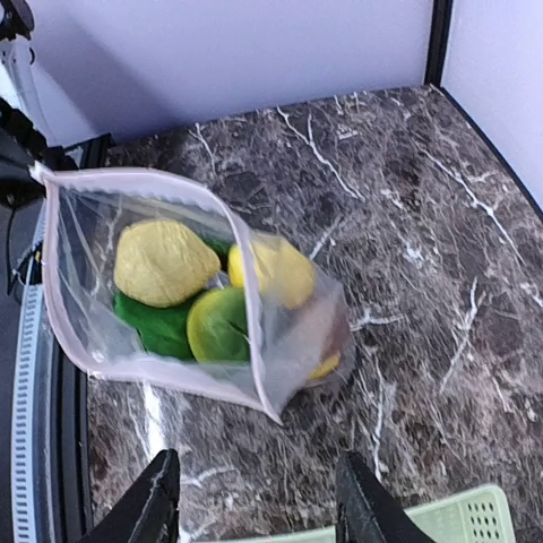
**Question:** Test item: indicate whether the pale green slotted basket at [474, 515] is located left or right of the gripper.
Options: left | right
**Answer:** right

**Question:** How much approach distance remains between the fingertips and the pale green slotted basket?
Options: 10 centimeters | 18 centimeters
**Answer:** 10 centimeters

